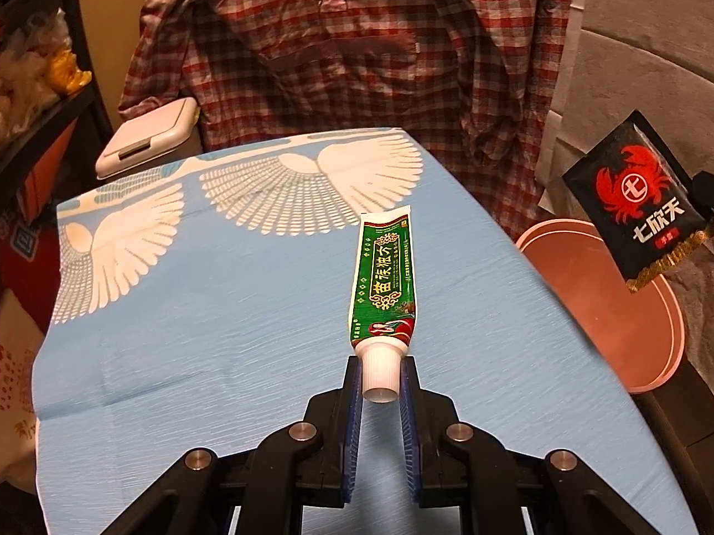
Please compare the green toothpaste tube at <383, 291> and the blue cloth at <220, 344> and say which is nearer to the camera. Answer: green toothpaste tube
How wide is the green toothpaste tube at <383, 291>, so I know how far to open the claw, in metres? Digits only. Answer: 0.025
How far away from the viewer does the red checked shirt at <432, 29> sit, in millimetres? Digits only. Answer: 463
